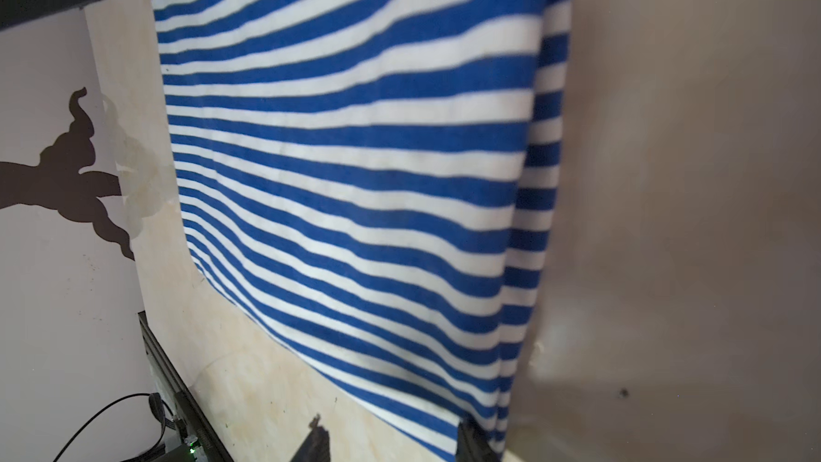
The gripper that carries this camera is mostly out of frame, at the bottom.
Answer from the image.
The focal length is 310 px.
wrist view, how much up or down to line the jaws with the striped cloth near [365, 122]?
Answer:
up: 8.2 cm
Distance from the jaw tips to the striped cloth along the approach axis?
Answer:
2.8 cm
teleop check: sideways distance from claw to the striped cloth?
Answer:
left: 0.6 cm
